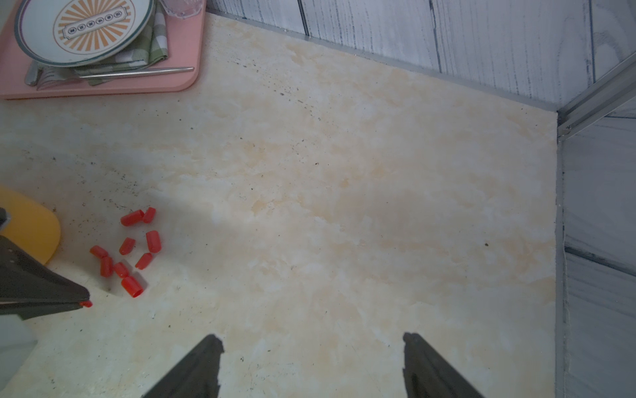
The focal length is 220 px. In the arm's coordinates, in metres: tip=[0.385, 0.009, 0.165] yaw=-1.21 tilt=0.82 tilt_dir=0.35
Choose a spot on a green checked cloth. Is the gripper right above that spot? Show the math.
Green checked cloth: pixel (146, 50)
Spot straight below the gripper: (313, 313)
Error right in the picture ≈ -0.251 m
Error up in the picture ≈ 0.333 m
Picture right, in the arm's axes = (cos(yaw), sin(yaw)) = (cos(-1.21), sin(-1.21)) = (0.353, -0.936)
Picture up, in the arm's axes = (-sin(yaw), cos(yaw)) = (0.936, 0.353)
Move = error right × picture right + error up × picture up = -0.251 × (0.353, -0.936) + 0.333 × (0.936, 0.353) = (0.223, 0.352) m
Target = tip + move = (0.385, 0.009) + (0.223, 0.352) = (0.608, 0.361) m
Length of the move = √(0.223² + 0.352²) = 0.417 m
Lined up (within 0.02 m)? 0.417 ≥ 0.02, so no
